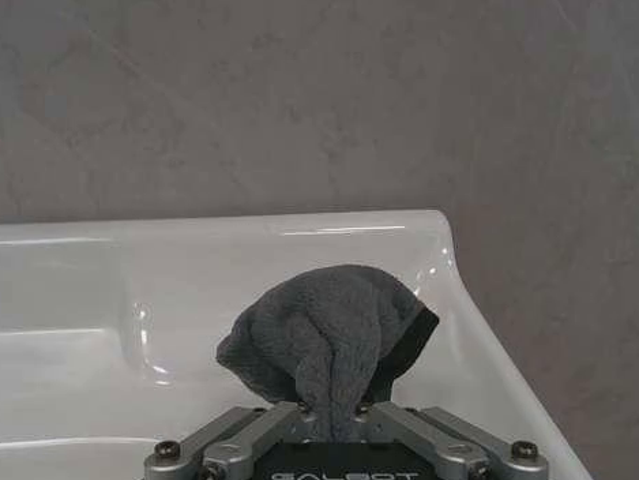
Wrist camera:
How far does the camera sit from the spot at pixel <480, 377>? 29.1 cm
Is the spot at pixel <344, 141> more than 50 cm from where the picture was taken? No
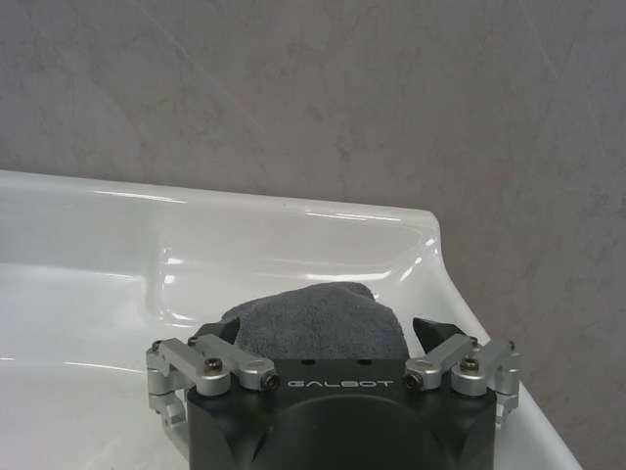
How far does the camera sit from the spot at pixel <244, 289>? 27.9 cm
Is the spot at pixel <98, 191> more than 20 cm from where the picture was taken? Yes
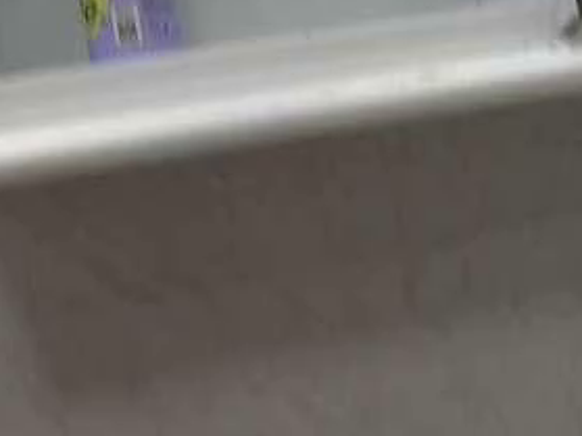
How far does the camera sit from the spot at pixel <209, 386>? 46.7 cm
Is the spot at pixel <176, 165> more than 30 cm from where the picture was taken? Yes
